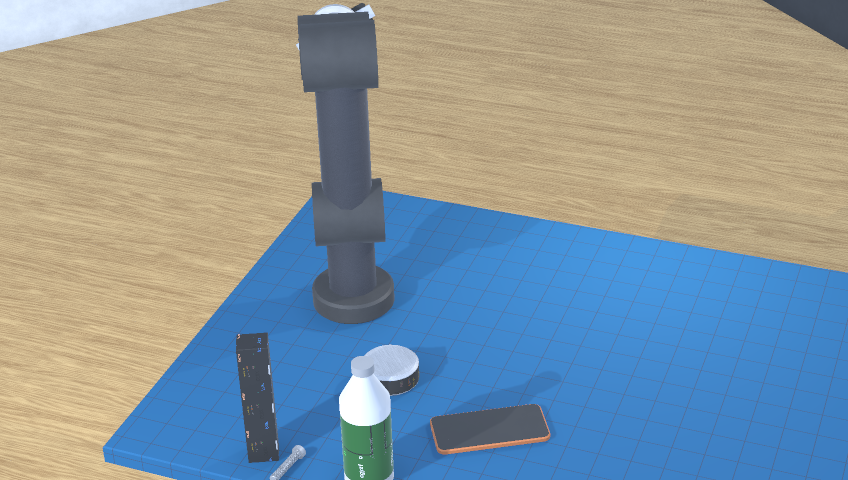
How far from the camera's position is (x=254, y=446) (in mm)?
2157

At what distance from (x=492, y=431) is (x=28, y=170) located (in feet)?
8.745

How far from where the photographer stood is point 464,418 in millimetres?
2228

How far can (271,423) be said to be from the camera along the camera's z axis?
7.013 ft

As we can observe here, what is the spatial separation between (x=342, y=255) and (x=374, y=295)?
3.50 inches

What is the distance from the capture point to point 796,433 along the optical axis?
2195mm

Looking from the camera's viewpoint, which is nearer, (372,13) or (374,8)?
(372,13)

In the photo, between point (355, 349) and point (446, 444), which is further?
point (355, 349)

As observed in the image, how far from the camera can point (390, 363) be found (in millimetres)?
2296

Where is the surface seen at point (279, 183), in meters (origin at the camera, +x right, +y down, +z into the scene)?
(-0.405, -0.158, 4.424)

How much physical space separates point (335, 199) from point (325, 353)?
0.234 metres

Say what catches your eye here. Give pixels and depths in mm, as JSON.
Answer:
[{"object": "phone", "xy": [489, 429], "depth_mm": 2207}, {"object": "box", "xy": [257, 397], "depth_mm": 2112}]

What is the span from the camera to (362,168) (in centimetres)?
232.1

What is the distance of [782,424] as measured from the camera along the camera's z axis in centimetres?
221.2

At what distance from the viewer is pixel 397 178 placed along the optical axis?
14.534ft

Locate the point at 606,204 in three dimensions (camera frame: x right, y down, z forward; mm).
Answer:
(496, -96, 4285)

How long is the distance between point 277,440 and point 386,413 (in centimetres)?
19.4
